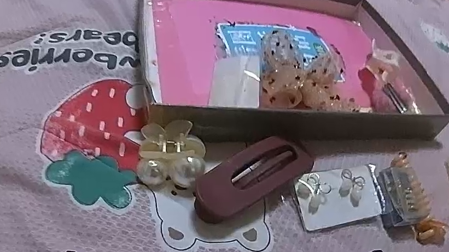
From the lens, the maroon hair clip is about 9 inches away.
